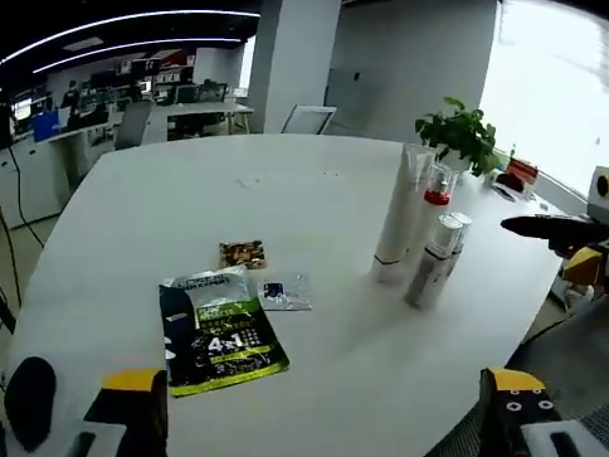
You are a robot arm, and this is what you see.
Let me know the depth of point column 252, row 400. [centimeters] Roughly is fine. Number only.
19
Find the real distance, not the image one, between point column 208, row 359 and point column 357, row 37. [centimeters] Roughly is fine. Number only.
410
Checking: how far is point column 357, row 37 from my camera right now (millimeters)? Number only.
3030
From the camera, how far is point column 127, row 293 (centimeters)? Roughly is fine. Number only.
28
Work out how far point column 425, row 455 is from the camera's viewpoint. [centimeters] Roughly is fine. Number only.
15
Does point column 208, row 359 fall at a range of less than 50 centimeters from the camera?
yep
